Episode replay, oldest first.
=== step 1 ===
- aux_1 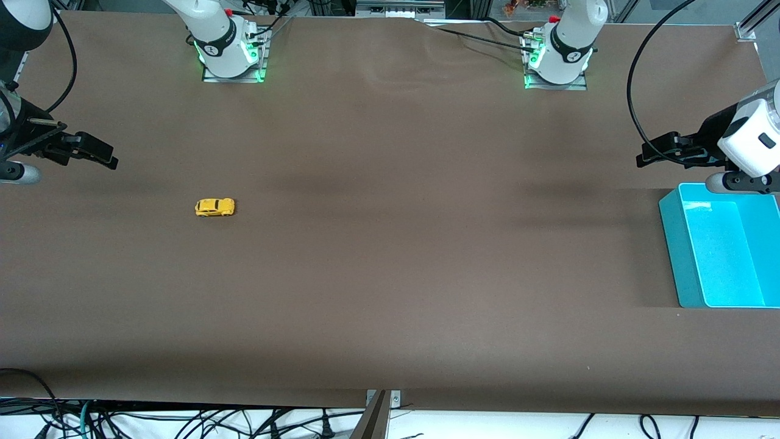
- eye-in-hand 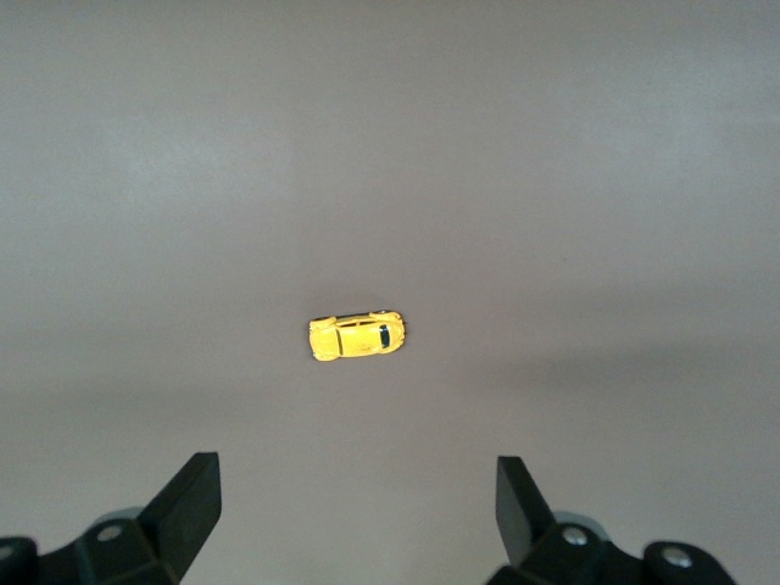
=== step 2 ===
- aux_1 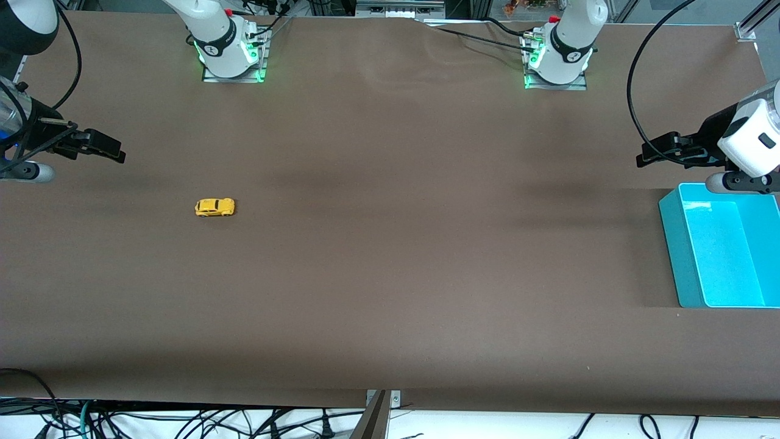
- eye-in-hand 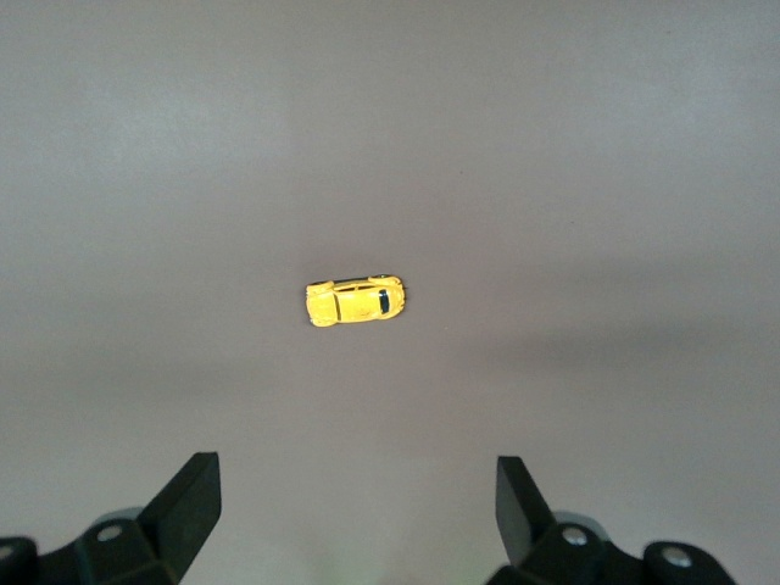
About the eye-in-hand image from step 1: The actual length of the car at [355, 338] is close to 10.6cm.
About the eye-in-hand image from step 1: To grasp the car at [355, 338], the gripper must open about 4.5cm.
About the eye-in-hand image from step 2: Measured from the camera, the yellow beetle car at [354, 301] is 49.5cm away.
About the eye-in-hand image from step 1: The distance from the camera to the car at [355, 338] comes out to 51.2cm.
